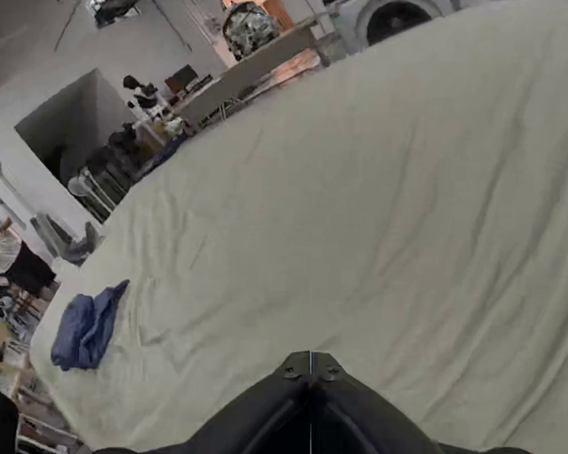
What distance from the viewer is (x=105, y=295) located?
489 millimetres

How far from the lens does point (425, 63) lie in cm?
45.0

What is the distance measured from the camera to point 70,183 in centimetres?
357.9

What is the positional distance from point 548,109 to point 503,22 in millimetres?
457

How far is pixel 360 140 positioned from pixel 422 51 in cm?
35.3

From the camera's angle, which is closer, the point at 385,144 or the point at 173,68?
the point at 385,144

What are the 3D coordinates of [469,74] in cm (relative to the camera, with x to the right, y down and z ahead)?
(28.0, -24.0, 33.8)

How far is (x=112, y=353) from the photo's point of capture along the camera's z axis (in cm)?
38.6

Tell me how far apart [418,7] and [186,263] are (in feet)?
4.781

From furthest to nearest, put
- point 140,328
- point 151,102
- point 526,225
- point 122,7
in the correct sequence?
point 122,7 → point 151,102 → point 140,328 → point 526,225

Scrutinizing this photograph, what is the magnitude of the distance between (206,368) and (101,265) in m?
0.629

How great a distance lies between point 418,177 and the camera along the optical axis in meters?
0.269

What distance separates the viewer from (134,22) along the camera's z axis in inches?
179.30

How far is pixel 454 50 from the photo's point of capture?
0.427 metres

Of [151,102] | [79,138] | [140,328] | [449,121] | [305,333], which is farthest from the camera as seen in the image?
[79,138]

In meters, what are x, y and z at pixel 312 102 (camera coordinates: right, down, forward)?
(0.062, -0.290, 0.623)

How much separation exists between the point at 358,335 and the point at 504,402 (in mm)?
116

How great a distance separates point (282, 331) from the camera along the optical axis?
0.246 m

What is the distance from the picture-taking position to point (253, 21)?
3.731ft

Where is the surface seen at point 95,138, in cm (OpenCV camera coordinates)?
(-406.5, -187.7, 514.0)

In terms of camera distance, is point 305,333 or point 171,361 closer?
point 305,333

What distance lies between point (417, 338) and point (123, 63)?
6206 millimetres

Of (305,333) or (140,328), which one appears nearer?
(305,333)
